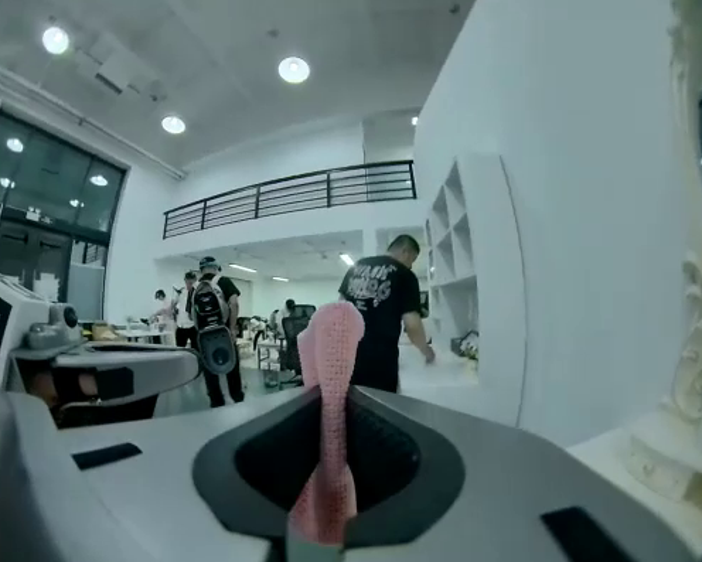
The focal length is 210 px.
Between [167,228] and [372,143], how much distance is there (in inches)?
208.49

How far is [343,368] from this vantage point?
9.6 cm

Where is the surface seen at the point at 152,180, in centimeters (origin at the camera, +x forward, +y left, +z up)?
(371.7, 482.2, 249.7)

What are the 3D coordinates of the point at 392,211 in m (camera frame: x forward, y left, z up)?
(3.363, -0.683, 1.125)

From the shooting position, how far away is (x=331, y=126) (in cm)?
385.9

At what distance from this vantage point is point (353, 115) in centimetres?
361.1

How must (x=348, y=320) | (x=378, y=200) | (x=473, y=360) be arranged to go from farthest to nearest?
(x=378, y=200)
(x=473, y=360)
(x=348, y=320)

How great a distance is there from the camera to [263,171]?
3940 mm

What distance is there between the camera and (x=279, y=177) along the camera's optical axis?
3.861 metres

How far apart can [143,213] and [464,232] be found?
617.9 cm

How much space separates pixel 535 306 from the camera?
783 millimetres

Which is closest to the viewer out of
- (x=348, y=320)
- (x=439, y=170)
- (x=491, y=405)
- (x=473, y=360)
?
(x=348, y=320)

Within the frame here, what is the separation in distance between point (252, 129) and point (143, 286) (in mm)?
4353

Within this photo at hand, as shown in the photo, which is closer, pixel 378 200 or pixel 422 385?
pixel 422 385

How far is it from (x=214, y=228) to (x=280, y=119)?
8.829 feet

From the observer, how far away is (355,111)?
3557 millimetres

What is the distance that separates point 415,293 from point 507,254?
50.8cm

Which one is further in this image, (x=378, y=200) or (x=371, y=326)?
(x=378, y=200)

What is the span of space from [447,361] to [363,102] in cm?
466.9

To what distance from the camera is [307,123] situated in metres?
3.720

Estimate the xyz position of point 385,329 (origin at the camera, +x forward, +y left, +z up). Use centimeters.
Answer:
(111.5, -18.5, -25.5)

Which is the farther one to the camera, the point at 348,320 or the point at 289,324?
the point at 289,324

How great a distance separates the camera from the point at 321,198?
365.0cm
